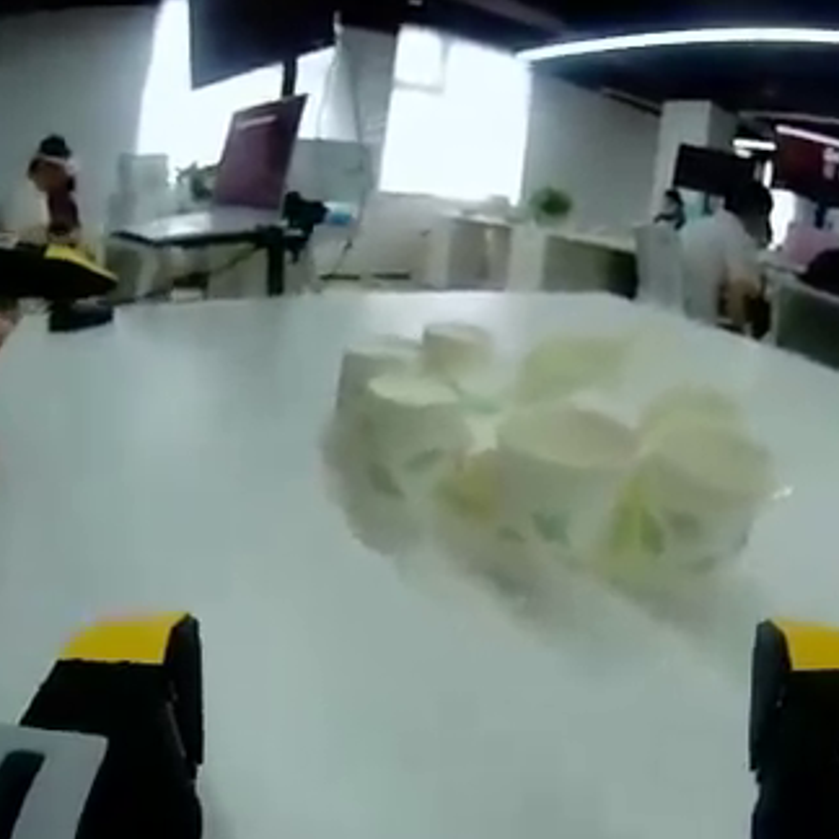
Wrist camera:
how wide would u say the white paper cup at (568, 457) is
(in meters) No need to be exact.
0.06m.
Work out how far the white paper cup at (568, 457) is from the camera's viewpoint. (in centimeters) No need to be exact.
24cm.
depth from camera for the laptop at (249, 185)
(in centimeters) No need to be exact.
97cm.
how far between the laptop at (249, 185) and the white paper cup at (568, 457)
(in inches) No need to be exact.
38in.
